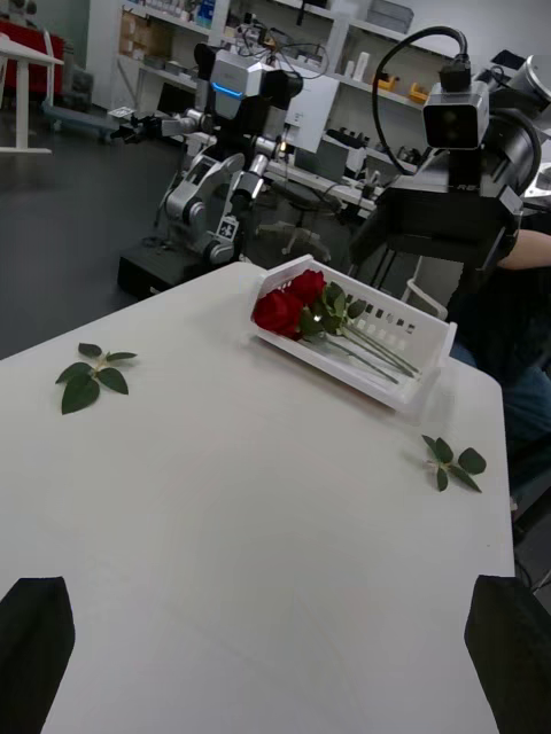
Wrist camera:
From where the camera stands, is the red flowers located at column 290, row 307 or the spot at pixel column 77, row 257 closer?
the red flowers located at column 290, row 307
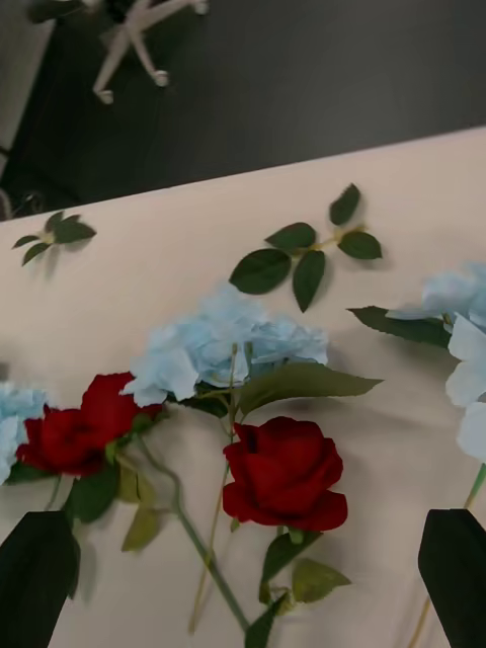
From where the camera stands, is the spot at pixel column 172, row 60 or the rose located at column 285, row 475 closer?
the rose located at column 285, row 475
